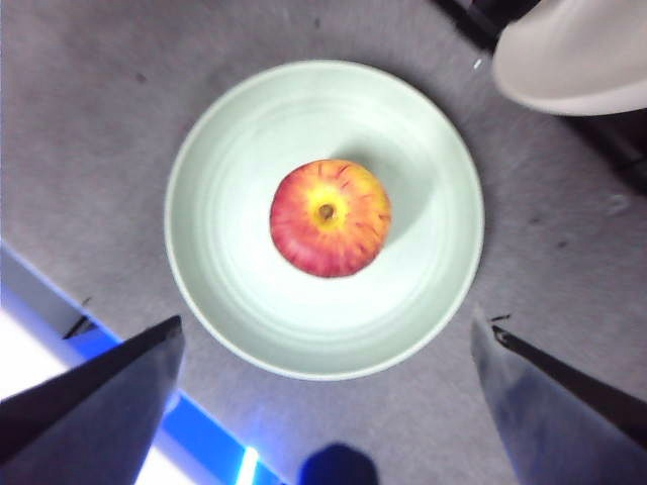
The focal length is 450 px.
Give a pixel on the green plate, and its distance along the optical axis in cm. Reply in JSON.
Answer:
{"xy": [425, 274], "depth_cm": 30.5}

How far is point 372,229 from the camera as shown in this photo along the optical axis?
0.794 ft

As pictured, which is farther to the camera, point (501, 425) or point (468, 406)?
point (468, 406)

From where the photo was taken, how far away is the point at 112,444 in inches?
3.63

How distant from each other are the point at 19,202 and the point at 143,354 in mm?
281

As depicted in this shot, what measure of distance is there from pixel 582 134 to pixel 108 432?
31.1 centimetres

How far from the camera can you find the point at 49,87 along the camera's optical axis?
1.008 feet

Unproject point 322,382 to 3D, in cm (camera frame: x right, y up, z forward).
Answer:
(-0.6, -10.1, 32.4)

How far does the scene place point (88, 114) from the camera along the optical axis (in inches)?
12.16

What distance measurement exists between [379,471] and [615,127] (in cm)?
27.7

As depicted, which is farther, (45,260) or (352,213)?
(45,260)

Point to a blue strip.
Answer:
(202,435)

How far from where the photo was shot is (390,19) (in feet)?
0.967

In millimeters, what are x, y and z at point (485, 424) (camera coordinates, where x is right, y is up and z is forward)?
(109, -130, 323)

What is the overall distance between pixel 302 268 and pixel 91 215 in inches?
6.56

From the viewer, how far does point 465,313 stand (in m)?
0.316

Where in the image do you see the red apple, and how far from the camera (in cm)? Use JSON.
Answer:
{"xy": [331, 217], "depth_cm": 24.1}

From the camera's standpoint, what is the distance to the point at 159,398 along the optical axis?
111 millimetres

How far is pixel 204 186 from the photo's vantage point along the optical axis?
297 mm

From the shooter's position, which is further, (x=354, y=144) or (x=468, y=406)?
(x=468, y=406)
